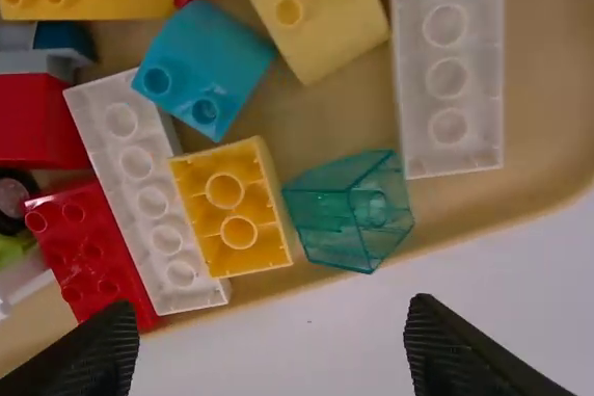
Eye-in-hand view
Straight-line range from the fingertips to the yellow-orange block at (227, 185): 2.2 inches.
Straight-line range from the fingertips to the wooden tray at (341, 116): 3.2 inches.
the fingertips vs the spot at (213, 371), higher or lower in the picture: Higher.
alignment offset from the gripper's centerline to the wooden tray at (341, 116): Right 1.0 inches; up 1.0 inches.
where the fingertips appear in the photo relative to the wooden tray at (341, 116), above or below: Below.
